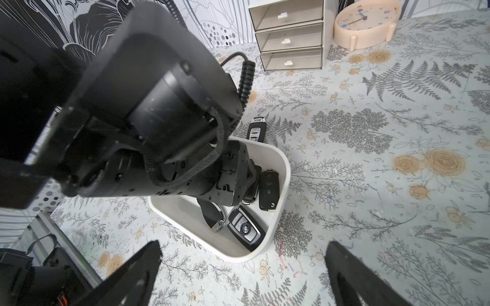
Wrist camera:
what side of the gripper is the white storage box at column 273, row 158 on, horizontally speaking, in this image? Right.
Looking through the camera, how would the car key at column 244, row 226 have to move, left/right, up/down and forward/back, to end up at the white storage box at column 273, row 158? 5 cm to the right, 10 cm up, 2 cm forward.
